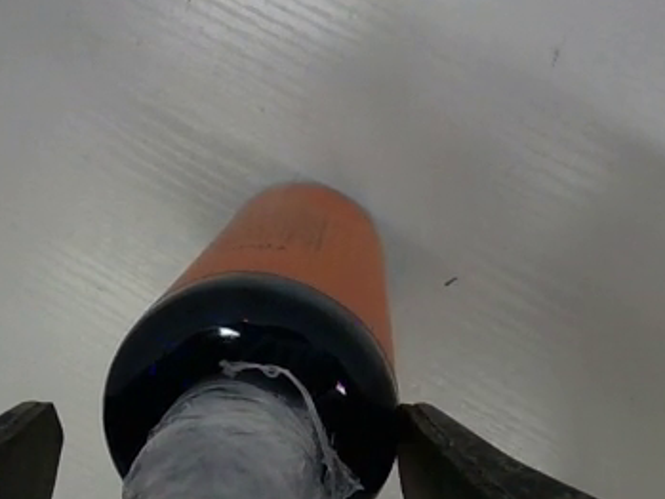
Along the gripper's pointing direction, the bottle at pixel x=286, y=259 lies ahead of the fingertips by 2.4 centimeters.
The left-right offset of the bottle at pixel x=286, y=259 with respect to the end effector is 1.3 centimeters right.
